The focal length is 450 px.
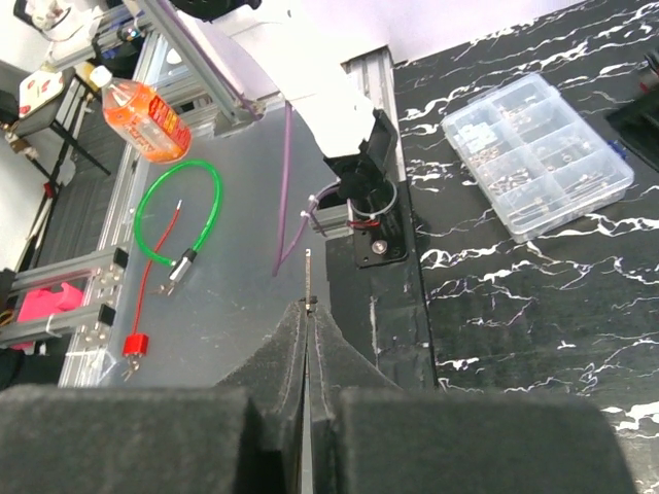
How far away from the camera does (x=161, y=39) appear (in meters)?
1.071

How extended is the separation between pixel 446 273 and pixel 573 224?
15.1 cm

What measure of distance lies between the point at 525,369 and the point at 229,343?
37.3cm

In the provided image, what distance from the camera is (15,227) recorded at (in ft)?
7.303

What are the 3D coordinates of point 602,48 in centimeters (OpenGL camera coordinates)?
(37.3, 27.1, -61.9)

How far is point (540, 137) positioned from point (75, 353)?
29.87 inches

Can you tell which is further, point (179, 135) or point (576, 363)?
point (179, 135)

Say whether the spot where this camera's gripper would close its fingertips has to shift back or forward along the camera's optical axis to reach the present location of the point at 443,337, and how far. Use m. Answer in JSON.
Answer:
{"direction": "forward", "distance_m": 0.360}

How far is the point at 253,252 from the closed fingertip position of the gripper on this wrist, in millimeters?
538

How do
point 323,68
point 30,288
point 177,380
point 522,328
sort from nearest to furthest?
point 323,68 < point 522,328 < point 177,380 < point 30,288

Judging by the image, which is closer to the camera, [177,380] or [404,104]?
[177,380]

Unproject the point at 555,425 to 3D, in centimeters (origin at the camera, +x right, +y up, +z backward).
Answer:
(1.6, -1.3, -3.2)

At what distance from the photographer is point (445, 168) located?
0.620 meters

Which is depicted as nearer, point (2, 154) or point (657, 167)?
point (657, 167)

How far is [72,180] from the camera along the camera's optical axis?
2.443 meters

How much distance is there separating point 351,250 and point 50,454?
58.5cm

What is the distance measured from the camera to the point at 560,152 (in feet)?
1.713

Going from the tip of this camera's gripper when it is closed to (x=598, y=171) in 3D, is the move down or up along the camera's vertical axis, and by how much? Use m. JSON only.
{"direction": "up", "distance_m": 0.101}

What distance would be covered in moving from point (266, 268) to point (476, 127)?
0.346 meters

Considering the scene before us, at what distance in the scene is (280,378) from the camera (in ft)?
0.266

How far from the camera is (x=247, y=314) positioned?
0.626 metres

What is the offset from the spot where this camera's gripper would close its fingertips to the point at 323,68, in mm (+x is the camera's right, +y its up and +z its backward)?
(7, 191, -282)

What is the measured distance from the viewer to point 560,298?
483 mm

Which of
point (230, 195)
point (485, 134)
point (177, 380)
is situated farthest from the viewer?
point (230, 195)

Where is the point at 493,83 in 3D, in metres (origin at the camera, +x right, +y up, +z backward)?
(0.240, 0.239, -0.663)

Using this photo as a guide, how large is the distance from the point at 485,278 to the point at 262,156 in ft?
1.429

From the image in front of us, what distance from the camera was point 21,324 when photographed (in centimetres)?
77.1
